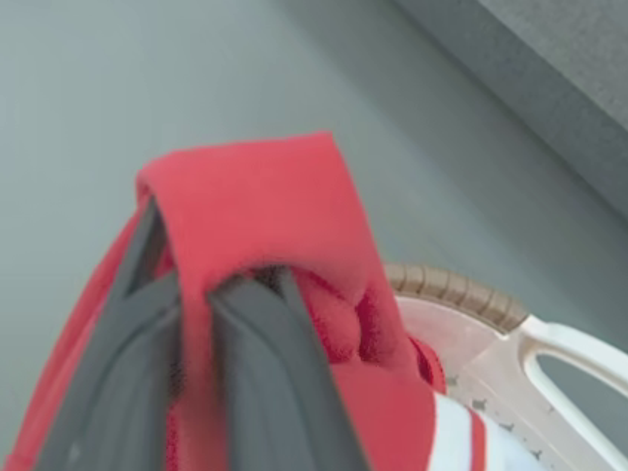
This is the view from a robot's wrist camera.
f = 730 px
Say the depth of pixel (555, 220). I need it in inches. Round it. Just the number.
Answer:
18
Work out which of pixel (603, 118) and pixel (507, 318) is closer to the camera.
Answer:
pixel (507, 318)
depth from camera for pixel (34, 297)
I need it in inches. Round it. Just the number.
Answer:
14
